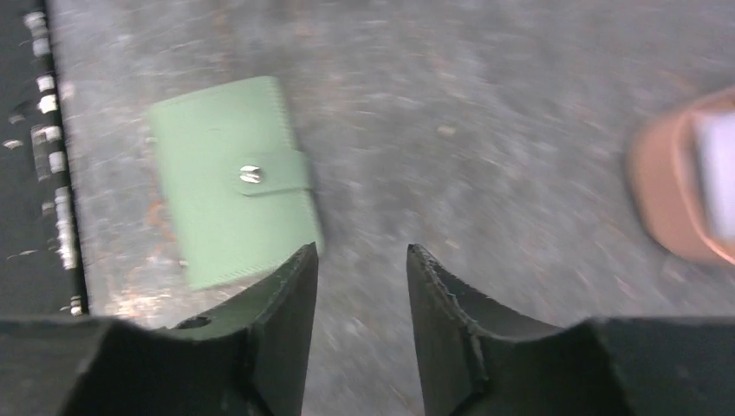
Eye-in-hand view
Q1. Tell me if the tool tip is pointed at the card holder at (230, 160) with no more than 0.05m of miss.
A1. No.

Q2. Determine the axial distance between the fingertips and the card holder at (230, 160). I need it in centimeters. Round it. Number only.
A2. 7

